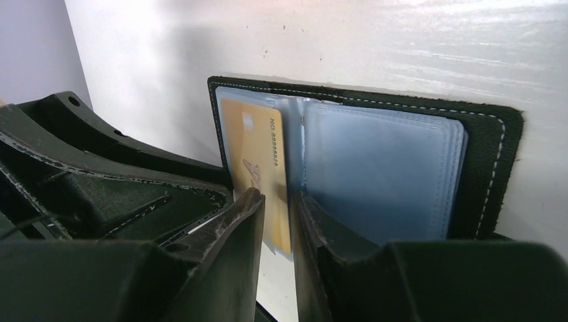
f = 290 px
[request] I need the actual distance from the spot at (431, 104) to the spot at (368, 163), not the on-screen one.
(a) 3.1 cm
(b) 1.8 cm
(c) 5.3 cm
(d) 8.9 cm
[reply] a
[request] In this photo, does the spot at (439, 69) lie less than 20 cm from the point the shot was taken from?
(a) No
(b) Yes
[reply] b
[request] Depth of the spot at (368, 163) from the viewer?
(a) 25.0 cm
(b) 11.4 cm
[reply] b
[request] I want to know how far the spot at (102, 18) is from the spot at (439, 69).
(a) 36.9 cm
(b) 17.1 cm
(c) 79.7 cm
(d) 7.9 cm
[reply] a
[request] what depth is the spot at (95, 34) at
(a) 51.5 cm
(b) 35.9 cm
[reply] b
